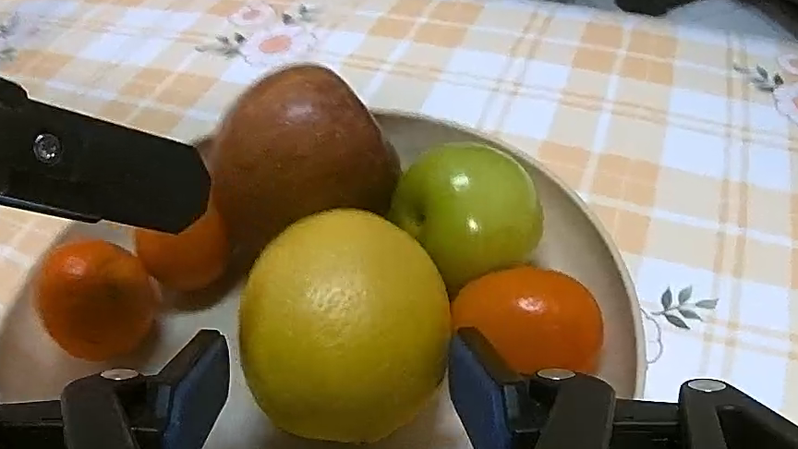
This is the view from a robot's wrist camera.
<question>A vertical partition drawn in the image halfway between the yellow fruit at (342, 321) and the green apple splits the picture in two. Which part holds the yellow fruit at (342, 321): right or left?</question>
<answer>Left.</answer>
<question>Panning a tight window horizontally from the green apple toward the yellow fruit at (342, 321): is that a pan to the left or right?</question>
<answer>Left.</answer>
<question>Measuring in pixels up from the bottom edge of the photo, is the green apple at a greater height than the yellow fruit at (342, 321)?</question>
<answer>Yes.</answer>
